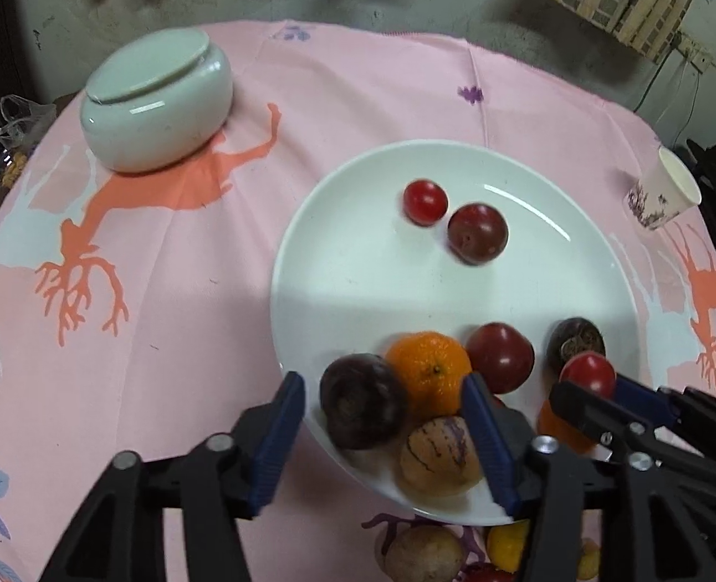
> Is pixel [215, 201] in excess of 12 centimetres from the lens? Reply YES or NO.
YES
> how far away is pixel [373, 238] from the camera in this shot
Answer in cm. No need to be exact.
roughly 22 centimetres
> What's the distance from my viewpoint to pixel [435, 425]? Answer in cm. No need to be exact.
roughly 14 centimetres
